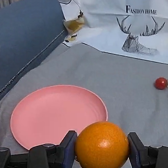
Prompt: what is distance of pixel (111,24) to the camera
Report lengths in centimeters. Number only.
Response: 78.6

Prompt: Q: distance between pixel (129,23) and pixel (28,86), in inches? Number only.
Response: 17.6

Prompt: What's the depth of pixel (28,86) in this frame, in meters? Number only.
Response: 0.515

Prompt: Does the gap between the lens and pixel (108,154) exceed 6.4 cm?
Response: Yes.

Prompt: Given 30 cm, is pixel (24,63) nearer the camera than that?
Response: No.

